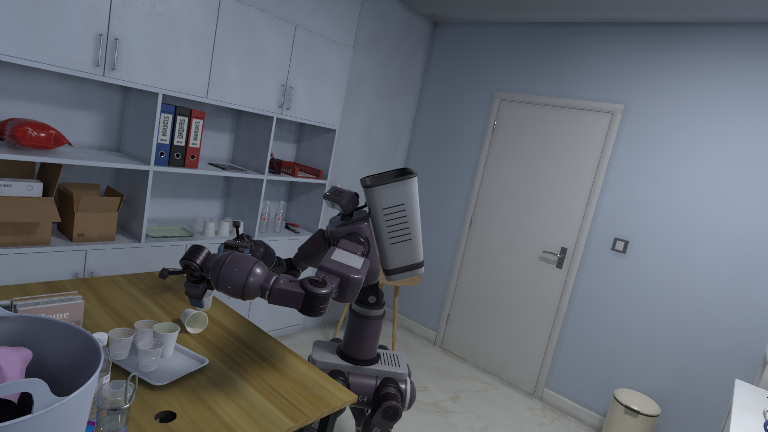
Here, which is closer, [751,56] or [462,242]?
[751,56]

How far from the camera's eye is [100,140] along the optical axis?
2.48m

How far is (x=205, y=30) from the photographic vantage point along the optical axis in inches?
92.69

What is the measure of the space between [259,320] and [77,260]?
1.25 meters

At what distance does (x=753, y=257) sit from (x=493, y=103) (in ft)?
6.04

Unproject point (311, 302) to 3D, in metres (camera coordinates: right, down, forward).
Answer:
(-0.203, 0.242, 1.277)

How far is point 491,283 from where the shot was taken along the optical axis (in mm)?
3426

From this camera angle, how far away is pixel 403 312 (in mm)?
3940

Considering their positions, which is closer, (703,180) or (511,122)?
(703,180)

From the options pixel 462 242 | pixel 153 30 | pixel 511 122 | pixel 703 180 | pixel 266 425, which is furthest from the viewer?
pixel 462 242

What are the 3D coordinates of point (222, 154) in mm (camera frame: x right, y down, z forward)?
(-1076, -410, 3044)

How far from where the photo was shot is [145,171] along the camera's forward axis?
235.9 cm

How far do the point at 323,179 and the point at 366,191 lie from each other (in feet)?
5.30

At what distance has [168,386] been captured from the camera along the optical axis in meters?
1.28

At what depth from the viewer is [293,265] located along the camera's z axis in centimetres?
220.0

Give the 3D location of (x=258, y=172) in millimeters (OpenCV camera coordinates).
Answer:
(-799, -277, 2910)

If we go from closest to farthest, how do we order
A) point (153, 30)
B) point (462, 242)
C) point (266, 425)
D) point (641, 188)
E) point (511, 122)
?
point (266, 425) < point (153, 30) < point (641, 188) < point (511, 122) < point (462, 242)

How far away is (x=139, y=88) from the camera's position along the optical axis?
7.190 feet

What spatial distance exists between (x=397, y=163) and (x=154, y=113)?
201.1cm

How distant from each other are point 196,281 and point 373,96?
95.14 inches

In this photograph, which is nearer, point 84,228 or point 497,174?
point 84,228

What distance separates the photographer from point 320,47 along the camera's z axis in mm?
2933

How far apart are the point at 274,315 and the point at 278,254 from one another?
0.46 metres
